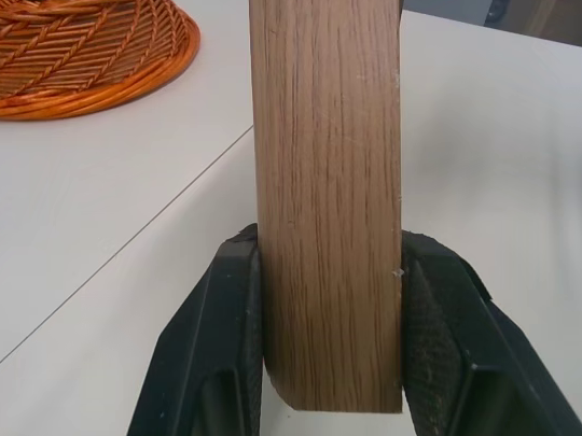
pixel x=318, y=235 distance to camera: 83 mm
light-wood rail (x, y): x=326, y=160
